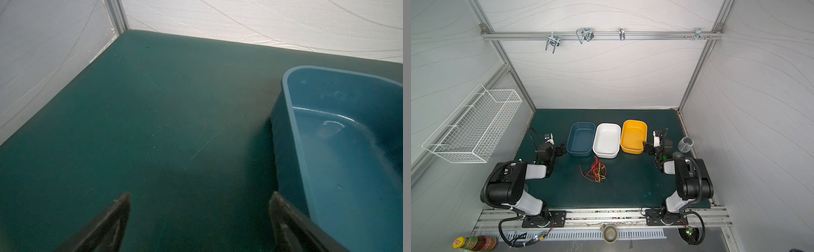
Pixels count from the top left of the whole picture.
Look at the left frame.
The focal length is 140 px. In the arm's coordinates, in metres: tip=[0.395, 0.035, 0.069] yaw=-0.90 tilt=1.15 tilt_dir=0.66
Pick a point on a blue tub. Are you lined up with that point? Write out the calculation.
Blue tub: pixel (340, 140)
Spot straight below the gripper: (195, 217)
Offset right in the image ≈ 0.199 m
Offset up in the image ≈ 0.082 m
Image right, in the arm's axes = (cos(yaw), sin(yaw)) = (cos(-0.90), sin(-0.90)) = (0.622, -0.783)
Image up, in the arm's axes = (-sin(yaw), cos(yaw)) = (0.783, 0.622)
Move = offset right × image right + offset up × image up = 0.199 × (0.622, -0.783) + 0.082 × (0.783, 0.622) = (0.188, -0.105) m
Goal = tip + move = (0.395, 0.035) + (0.188, -0.105) = (0.583, -0.070) m
Distance to move = √(0.188² + (-0.105)²) = 0.215 m
Lined up (within 0.02 m)? 0.215 ≥ 0.02, so no
